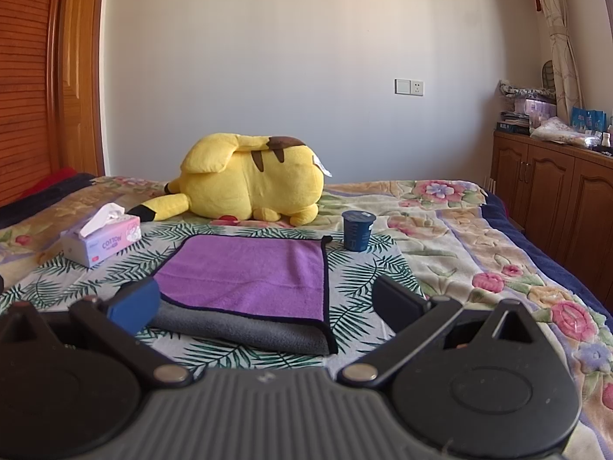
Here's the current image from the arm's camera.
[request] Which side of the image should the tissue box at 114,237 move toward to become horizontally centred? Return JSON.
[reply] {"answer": "right"}
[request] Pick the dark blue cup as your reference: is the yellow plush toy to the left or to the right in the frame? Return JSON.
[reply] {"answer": "left"}
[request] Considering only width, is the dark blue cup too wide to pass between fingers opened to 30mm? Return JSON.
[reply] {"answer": true}
